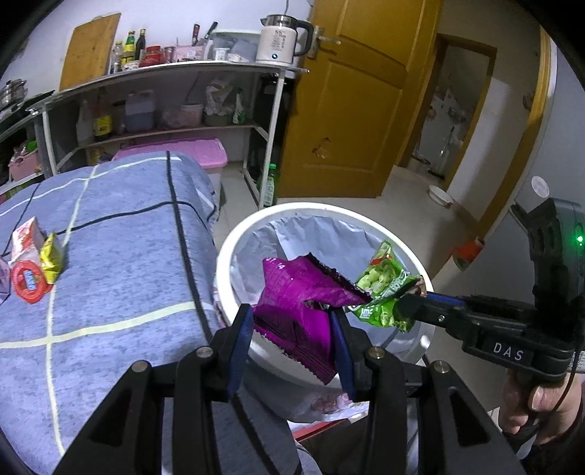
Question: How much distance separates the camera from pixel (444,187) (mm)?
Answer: In camera coordinates, pixel (444,187) has a depth of 2007 mm.

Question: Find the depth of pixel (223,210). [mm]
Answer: Pixel (223,210) sits 1116 mm from the camera.

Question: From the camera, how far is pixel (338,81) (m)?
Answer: Along the camera's viewing axis, pixel (338,81) is 0.853 m out.

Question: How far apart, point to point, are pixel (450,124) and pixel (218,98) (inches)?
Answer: Taking depth into account, pixel (450,124) and pixel (218,98) are 127.8 in apart.

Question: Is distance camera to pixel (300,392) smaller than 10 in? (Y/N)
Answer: Y

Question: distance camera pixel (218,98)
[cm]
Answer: Pixel (218,98) appears at a camera distance of 84.0 cm.

